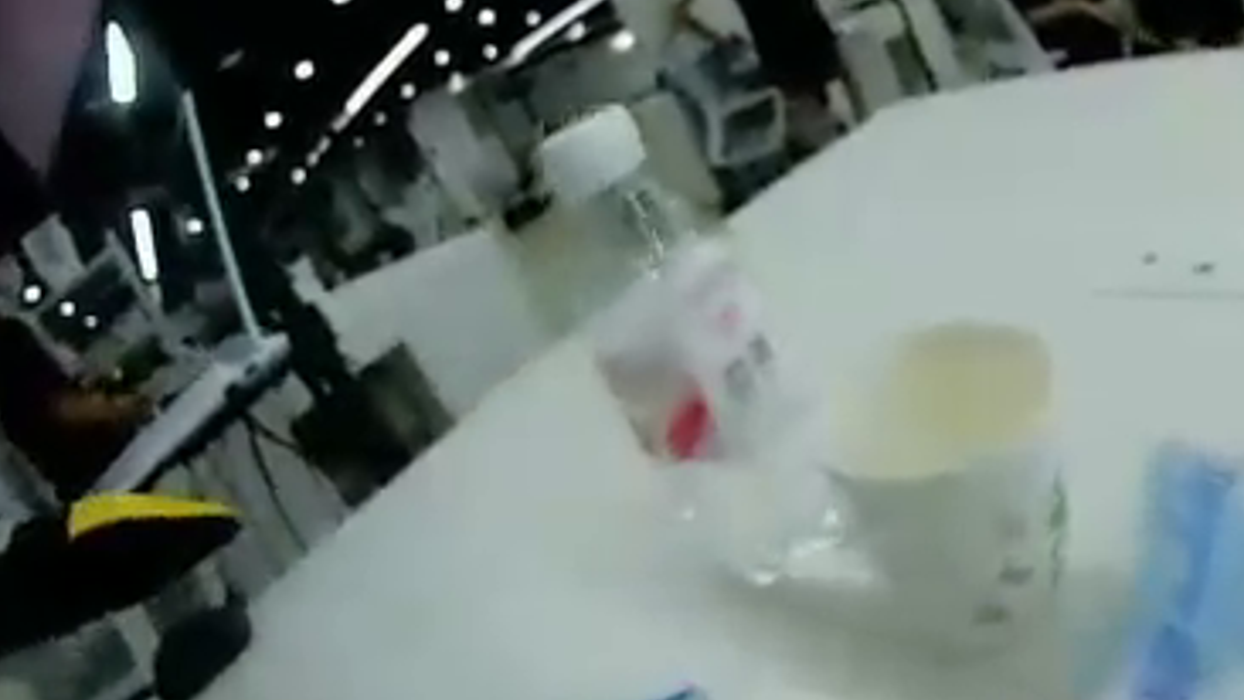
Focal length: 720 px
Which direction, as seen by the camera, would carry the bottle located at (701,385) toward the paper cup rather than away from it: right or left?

Right.

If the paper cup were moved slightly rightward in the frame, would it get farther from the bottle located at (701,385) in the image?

Yes.

